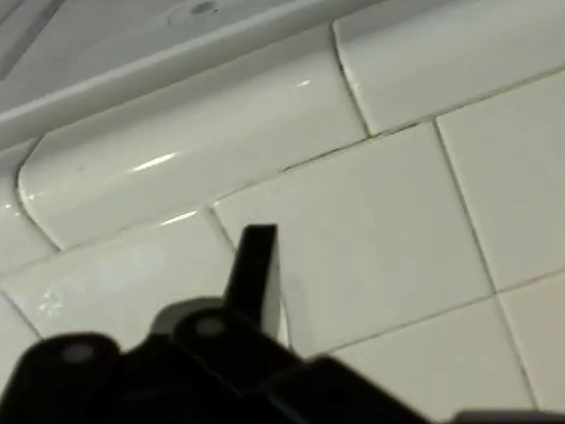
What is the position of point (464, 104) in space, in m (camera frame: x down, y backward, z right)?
(-0.048, -0.323, 0.082)

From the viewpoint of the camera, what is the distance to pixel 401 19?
0.31m

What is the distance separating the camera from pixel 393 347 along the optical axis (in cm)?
40.3

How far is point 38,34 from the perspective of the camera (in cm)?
58.0

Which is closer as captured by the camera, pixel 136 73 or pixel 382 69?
pixel 382 69

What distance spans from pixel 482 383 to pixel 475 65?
0.646 ft

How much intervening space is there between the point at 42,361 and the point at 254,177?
233 millimetres

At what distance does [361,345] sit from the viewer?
0.40m

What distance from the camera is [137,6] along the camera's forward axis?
507 mm

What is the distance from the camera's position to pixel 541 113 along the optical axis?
0.33m

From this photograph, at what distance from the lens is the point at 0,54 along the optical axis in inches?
22.31

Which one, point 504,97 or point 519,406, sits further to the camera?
point 519,406

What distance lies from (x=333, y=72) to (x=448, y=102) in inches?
2.09

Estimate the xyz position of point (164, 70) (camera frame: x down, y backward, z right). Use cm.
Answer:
(-7.1, -37.1, -5.8)

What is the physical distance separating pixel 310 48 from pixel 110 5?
270 millimetres

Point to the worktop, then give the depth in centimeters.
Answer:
(365, 224), 35.7 centimeters

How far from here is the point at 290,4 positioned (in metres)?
0.37

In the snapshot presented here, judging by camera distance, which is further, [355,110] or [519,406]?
[519,406]
